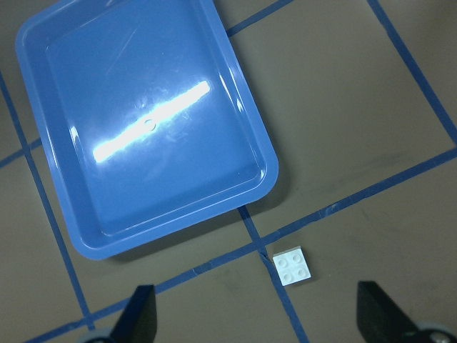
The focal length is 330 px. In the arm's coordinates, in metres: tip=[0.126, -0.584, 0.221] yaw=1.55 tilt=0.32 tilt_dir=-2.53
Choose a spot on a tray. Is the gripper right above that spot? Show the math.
Tray: at (158, 146)
Spot straight below the gripper: (279, 248)
Error right in the picture ≈ -0.146 m
Error up in the picture ≈ 0.126 m
Picture right, in the arm's axes = (cos(yaw), sin(yaw)) = (cos(1.55), sin(1.55)) = (0.021, 1.000)
Picture up, in the arm's axes = (-sin(yaw), cos(yaw)) = (-1.000, 0.021)
Move = error right × picture right + error up × picture up = -0.146 × (0.021, 1.000) + 0.126 × (-1.000, 0.021) = (-0.129, -0.143) m
Goal = tip + move = (0.126, -0.584) + (-0.129, -0.143) = (-0.003, -0.727) m
Distance to move = √((-0.129)² + (-0.143)²) = 0.193 m
Lined up (within 0.02 m)? 0.193 ≥ 0.02, so no
